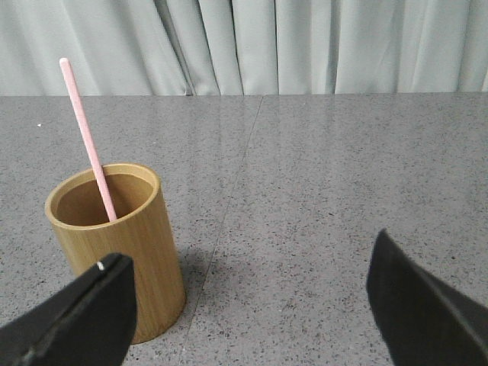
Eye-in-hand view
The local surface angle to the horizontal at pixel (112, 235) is 90 deg.
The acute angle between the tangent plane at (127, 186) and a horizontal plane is 86 deg.
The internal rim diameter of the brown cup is 0.076 meters.
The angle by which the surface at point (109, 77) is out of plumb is 2 deg.
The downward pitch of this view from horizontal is 35 deg.
